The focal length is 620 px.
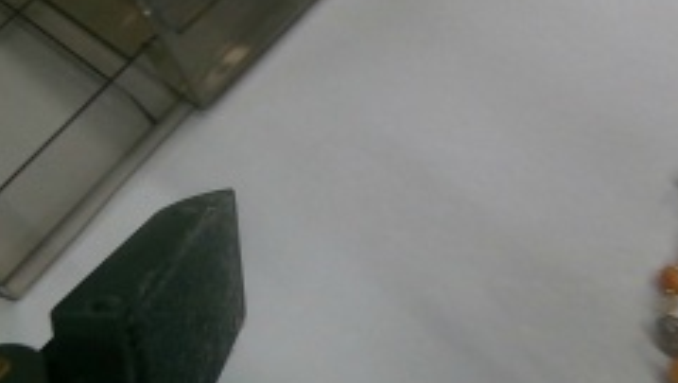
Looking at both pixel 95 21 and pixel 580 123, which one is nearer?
pixel 580 123

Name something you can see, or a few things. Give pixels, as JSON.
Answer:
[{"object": "bracelet", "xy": [673, 336]}]

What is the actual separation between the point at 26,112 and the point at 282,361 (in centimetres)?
11.9

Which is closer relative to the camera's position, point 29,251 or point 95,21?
point 29,251

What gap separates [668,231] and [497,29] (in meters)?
0.086

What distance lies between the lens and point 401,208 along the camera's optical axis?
0.184 metres

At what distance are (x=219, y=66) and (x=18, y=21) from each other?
83 millimetres

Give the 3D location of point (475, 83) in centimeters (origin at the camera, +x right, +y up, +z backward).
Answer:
(4.5, 3.5, -19.8)

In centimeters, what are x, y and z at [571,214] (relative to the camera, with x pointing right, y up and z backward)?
(6.9, -0.7, -17.5)

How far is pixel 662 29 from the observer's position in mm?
197

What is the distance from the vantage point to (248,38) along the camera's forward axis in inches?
7.85

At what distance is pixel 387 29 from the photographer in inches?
8.30

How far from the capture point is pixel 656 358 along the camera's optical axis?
156 mm

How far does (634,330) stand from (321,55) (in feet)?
0.426

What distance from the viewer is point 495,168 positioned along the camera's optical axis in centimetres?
18.5

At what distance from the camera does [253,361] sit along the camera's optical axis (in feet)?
0.562

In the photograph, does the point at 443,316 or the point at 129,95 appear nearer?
the point at 443,316

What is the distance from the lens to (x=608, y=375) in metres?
0.156
